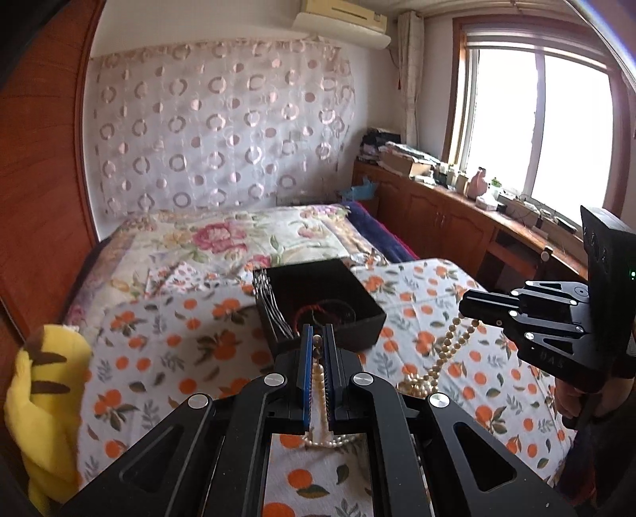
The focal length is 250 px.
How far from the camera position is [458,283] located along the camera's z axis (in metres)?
0.43

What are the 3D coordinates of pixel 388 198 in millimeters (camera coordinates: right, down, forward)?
(582, -594, 1888)

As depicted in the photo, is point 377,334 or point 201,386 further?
point 377,334

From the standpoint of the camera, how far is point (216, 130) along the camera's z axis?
1.60m

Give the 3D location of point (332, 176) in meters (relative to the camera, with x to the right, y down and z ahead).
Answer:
(0.141, -0.888, 2.185)

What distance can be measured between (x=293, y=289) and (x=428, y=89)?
2.30 m

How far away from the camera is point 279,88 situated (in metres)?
1.58

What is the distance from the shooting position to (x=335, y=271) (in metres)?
0.35

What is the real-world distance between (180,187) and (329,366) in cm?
212.4

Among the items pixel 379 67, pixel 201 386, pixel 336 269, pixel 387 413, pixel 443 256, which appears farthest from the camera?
pixel 379 67

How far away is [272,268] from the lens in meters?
0.33

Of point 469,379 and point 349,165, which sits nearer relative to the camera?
point 469,379

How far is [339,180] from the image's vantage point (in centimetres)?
223.3

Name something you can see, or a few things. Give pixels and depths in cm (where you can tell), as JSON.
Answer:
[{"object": "wooden cabinet", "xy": [457, 223], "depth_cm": 132.5}, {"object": "black open box", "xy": [330, 306], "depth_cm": 33.4}, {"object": "yellow plush toy", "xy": [44, 406]}, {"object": "pearl necklace", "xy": [318, 378]}]

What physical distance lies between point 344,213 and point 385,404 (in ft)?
4.72

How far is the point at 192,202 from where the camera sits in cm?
183.4

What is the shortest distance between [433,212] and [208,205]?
178.6cm

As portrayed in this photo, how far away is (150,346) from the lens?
0.25 meters
